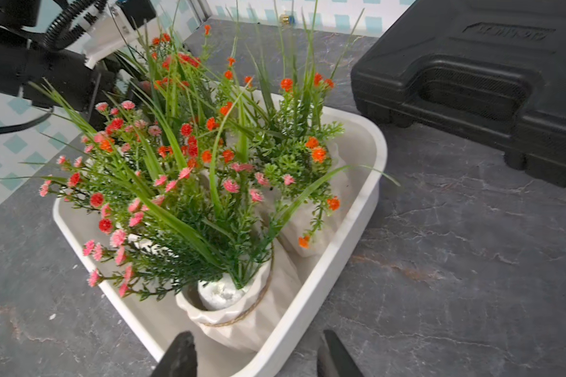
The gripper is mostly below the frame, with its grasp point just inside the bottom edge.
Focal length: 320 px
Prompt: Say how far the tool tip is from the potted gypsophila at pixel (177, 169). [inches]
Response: 5.6 inches

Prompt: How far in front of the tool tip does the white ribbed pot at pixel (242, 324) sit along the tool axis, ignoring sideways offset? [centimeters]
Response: 9.9 centimeters

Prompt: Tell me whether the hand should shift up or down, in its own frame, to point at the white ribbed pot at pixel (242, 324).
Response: down

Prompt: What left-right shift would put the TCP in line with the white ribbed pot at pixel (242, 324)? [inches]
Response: left: 0.5 inches

